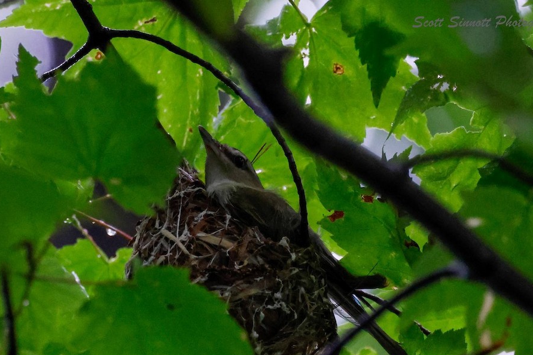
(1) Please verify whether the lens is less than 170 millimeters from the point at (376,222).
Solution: no
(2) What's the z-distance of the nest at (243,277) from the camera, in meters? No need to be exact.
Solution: It's 0.29 meters away.
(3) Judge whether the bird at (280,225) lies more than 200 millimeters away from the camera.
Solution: yes
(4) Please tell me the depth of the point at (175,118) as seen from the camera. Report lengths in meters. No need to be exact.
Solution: Estimated at 0.30 meters.
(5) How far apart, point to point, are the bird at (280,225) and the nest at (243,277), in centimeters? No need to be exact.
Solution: Just about 6 centimeters.
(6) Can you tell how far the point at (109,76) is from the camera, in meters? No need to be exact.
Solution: About 0.19 meters.
